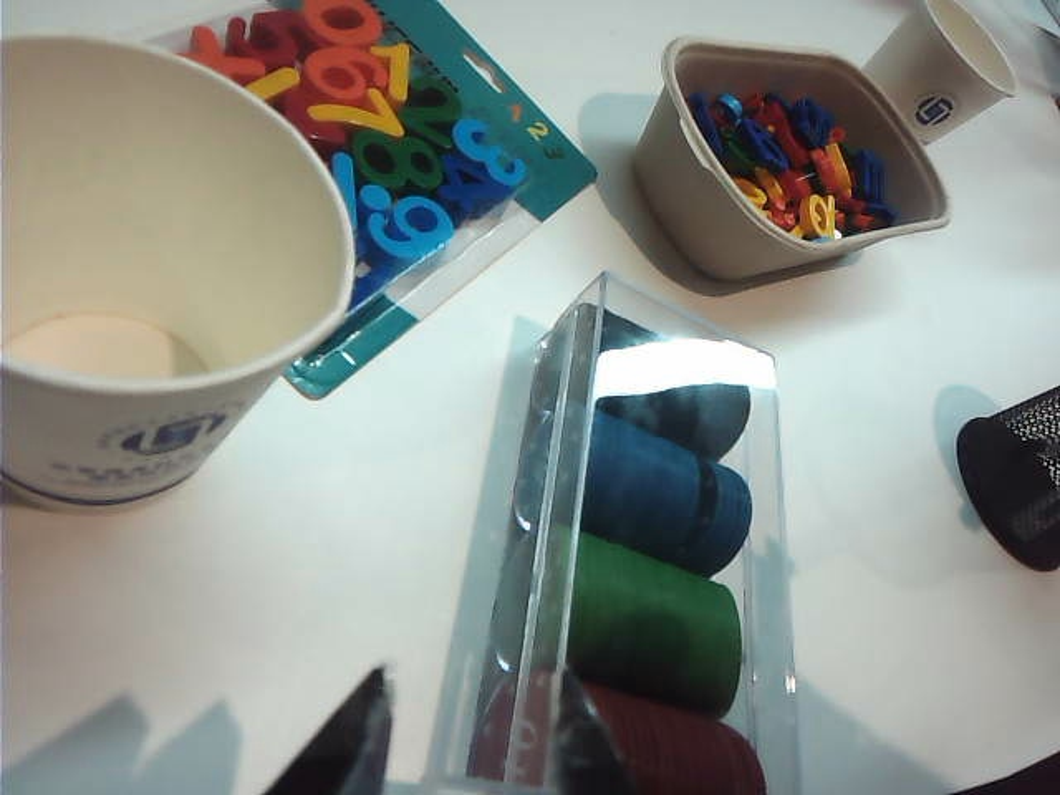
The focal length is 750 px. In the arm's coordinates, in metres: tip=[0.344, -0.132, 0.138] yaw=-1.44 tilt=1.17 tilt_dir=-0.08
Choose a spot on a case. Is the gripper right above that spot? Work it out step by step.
Case: pixel (646, 549)
Going straight down, the gripper lands: below the image
Error right in the image ≈ 0.079 m
Error up in the image ≈ 0.067 m
Image right, in the arm's axes = (cos(yaw), sin(yaw)) = (cos(-1.44), sin(-1.44)) = (0.130, -0.991)
Image up, in the arm's axes = (-sin(yaw), cos(yaw)) = (0.991, 0.130)
Move = error right · image right + error up · image up = 0.079 · (0.130, -0.991) + 0.067 · (0.991, 0.130) = (0.077, -0.070) m
Goal = tip + move = (0.344, -0.132) + (0.077, -0.070) = (0.421, -0.202) m
Distance to move = √(0.077² + (-0.070)²) = 0.104 m
Lined up (within 0.02 m)? 0.104 ≥ 0.02, so no
